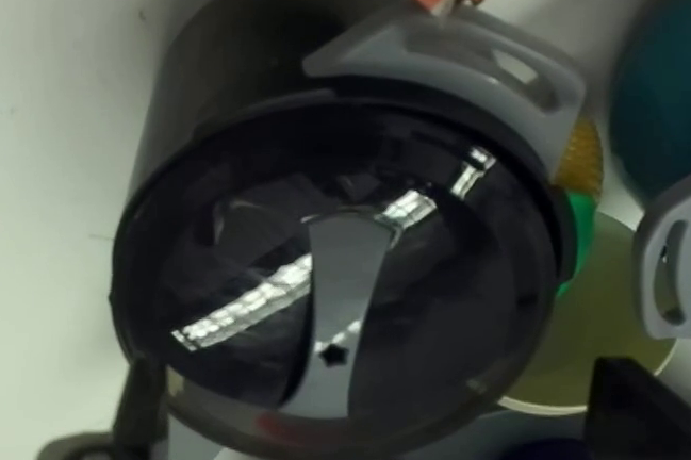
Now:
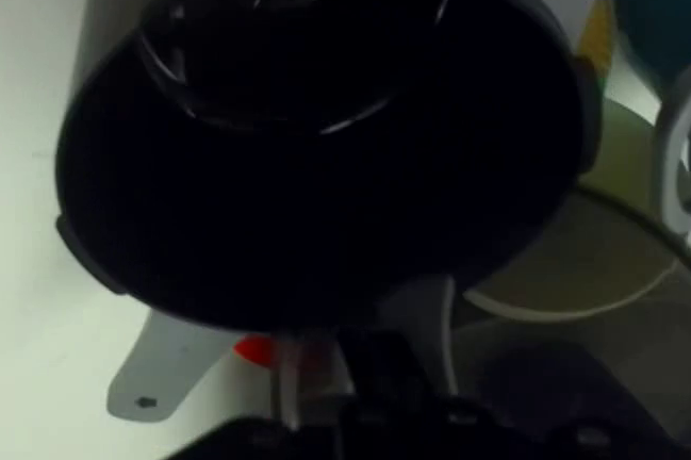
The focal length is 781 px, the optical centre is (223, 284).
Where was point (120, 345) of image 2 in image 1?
hidden
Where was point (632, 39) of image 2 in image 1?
[625, 162]
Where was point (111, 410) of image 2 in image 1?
out of view
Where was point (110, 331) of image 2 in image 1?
hidden
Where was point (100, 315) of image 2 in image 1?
hidden
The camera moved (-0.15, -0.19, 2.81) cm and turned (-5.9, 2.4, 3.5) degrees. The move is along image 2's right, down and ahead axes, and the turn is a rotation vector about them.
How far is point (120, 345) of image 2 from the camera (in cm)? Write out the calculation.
Same point in image 1: hidden, so can't triangulate
Estimated depth ≈ 34.2 cm
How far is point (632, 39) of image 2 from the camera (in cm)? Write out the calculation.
Same point in image 1: (625, 162)
Lens distortion: small
Without the rotation = (625, 162) rotated by (5.9, -2.4, -3.5) degrees = (583, 58)
Shift in x = 583 − 632 = -49 px
Pixels from centre = 583 − 223 = 360 px
Depth = (focal length × move right − pixels from centre × move ahead) / shift = (781 × (-0.15) − 360 × 2.81) / (-49) = (-117.15 − 1011.6) / (-49) = -1128.75 / (-49) = 23.0 cm
